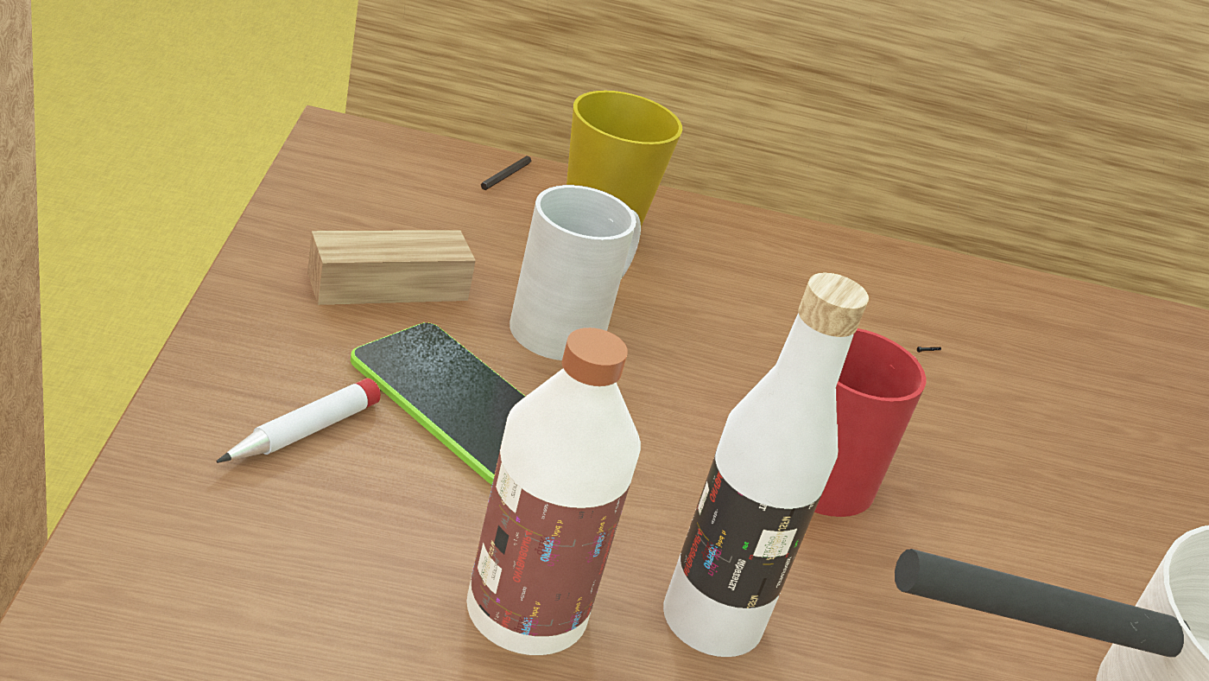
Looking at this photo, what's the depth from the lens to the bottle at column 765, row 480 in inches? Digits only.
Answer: 26.3
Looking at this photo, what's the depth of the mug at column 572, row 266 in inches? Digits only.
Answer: 35.2
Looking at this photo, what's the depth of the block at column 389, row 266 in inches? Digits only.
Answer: 36.6
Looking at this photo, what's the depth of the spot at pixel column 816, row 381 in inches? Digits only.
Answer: 25.5
